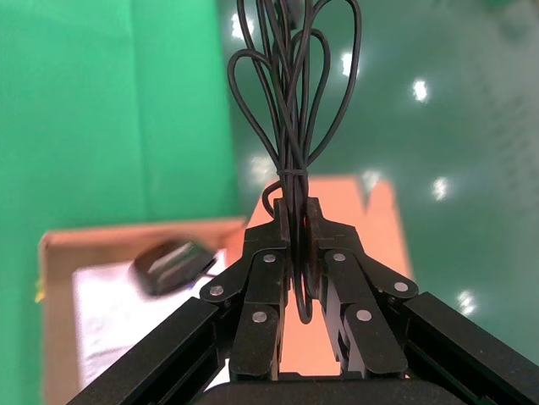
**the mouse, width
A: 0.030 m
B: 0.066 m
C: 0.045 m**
C

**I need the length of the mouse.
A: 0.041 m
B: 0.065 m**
B

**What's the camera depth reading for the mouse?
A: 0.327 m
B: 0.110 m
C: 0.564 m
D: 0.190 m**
A

